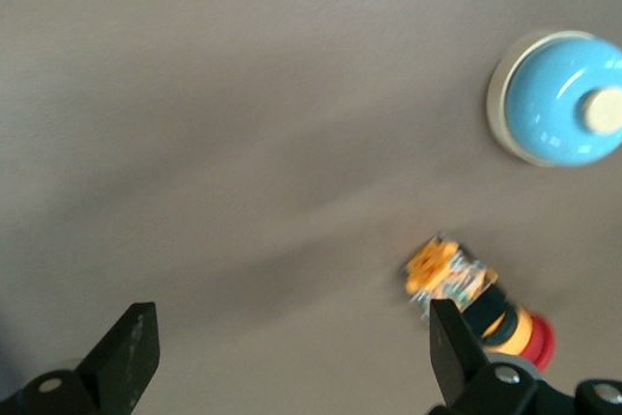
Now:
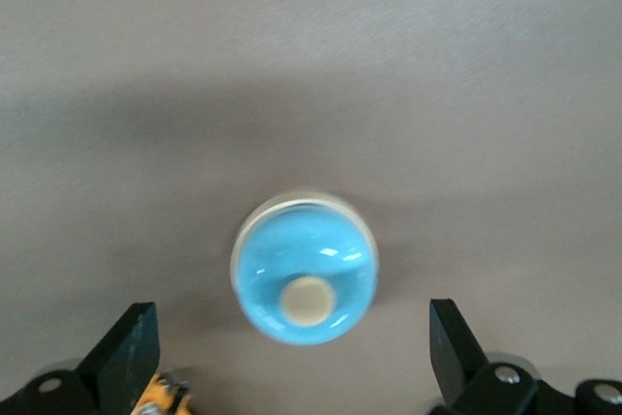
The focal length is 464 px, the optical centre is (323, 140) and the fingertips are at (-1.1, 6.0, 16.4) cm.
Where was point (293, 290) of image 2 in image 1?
[593, 106]
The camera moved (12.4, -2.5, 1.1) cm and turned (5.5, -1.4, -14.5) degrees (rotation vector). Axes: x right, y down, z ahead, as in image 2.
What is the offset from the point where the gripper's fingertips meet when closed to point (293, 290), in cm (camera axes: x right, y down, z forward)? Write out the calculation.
Match in image 1: (593, 106)
Lens distortion: small
Without the rotation = (593, 106) rotated by (-5.5, 1.4, 14.5) degrees = (604, 221)
Disparity in x = 604 − 293 = 311 px
Pixels from centre = 604 − 323 = 281 px
Depth = (focal length × move right − pixels from centre × move ahead) ÷ disparity = (464 × 12.4 − 281 × 1.1) ÷ 311 = (5753.6 − 309.1) ÷ 311 = 5444.5 ÷ 311 = 17.5 cm
Right of the camera = (x − centre x) × depth ÷ focal length = (293 − 323) × 17.5 ÷ 464 = -1.1 cm
Down from the camera = (y − centre y) × depth ÷ focal length = (290 − 140) × 17.5 ÷ 464 = 5.7 cm
Offset = (right, down, depth) − fingertips = (-1.1, 5.7, 17.5) − (-1.1, 6.0, 16.4) = (0.0, -0.3, 1.1) cm
Would the fingertips close on that exact spot? maybe
